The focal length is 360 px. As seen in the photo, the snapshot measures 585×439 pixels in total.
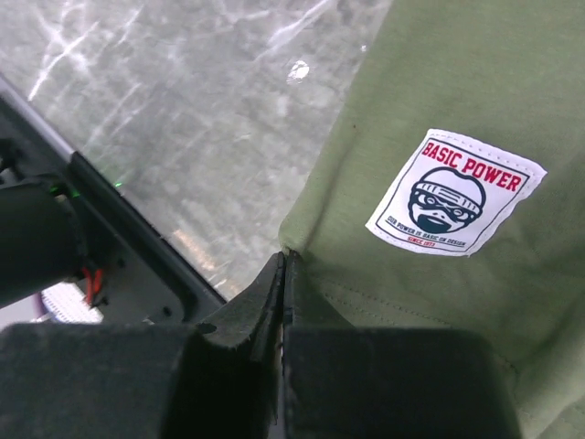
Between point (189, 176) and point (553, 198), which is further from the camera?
point (189, 176)

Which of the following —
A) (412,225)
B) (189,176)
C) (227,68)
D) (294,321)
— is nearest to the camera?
(294,321)

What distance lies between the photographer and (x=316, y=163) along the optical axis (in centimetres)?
14.3

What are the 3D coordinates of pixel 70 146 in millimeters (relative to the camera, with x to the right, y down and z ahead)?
(-140, -43, 217)

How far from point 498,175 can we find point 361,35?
6.6 centimetres

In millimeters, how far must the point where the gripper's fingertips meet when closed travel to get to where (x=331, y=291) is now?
25

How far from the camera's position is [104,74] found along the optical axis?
0.611 ft

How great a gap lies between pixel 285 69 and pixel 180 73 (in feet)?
0.18

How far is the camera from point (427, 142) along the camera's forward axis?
0.400 feet

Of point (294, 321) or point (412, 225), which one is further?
point (412, 225)

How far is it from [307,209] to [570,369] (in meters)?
0.11

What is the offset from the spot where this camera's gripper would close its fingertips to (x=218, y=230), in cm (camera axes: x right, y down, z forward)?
(-3.6, -1.2, 3.3)

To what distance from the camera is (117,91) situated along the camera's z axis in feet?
0.61

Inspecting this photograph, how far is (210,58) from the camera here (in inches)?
6.06

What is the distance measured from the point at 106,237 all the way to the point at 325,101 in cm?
15.2

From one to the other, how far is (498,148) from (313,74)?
70 mm

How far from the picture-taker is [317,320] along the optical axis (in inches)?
3.19

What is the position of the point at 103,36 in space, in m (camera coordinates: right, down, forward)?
(-0.098, -0.091, 0.178)

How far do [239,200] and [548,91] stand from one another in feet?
0.41

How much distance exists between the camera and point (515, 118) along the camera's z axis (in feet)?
0.36

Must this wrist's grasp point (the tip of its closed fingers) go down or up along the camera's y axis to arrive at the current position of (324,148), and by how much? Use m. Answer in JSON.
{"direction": "up", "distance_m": 0.045}

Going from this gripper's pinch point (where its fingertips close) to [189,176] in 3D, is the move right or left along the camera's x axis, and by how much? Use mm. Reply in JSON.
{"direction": "left", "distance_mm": 50}

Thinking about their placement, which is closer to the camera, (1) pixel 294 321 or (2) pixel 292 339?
(2) pixel 292 339

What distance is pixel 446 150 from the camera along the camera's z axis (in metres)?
0.12

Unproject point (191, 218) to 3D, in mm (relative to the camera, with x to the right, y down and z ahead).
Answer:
(-57, 0, 188)

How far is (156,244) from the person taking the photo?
20.4cm

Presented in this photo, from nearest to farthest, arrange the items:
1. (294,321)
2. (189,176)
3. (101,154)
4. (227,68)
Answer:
(294,321), (227,68), (189,176), (101,154)
